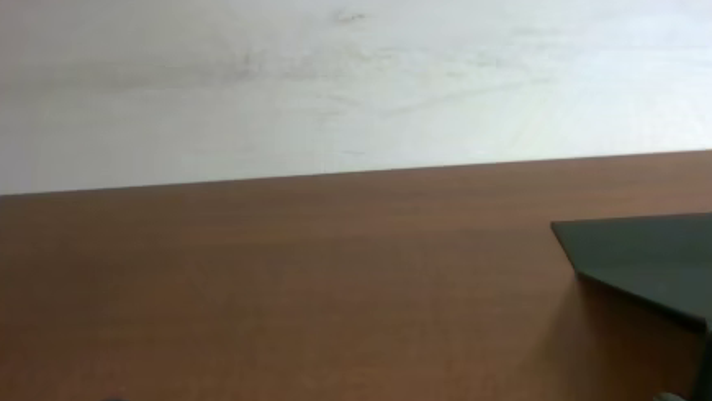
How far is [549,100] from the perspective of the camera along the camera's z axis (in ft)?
1.918

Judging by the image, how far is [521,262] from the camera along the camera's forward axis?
1.415 feet

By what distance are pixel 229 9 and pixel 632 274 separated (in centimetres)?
44.9

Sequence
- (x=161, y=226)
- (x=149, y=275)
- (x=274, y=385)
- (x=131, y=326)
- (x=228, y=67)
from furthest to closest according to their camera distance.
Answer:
1. (x=228, y=67)
2. (x=161, y=226)
3. (x=149, y=275)
4. (x=131, y=326)
5. (x=274, y=385)

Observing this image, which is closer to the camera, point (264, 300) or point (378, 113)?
point (264, 300)

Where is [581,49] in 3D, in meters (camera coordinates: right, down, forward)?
(0.241, -0.160, 0.560)

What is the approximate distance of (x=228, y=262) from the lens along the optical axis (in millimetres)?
471

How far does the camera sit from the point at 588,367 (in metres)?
0.321

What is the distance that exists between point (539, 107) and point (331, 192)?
0.820ft

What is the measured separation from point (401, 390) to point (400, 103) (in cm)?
35.1

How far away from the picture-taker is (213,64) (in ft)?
1.892

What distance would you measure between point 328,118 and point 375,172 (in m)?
0.082

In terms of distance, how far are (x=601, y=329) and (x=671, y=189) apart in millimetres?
255

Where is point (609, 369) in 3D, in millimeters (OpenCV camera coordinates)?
(160, 106, 317)

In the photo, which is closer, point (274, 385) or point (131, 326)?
point (274, 385)

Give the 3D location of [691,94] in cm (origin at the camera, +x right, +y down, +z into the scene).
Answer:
(37.6, -11.9, 57.6)

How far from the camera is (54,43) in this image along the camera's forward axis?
1.875ft

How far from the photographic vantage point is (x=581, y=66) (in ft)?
1.862

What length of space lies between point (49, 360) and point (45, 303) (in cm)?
7.8

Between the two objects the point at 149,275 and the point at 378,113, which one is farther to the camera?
the point at 378,113

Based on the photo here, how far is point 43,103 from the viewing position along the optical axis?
0.598 meters

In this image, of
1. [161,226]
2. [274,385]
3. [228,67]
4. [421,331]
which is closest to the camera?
[274,385]

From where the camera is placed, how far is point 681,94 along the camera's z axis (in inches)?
22.69
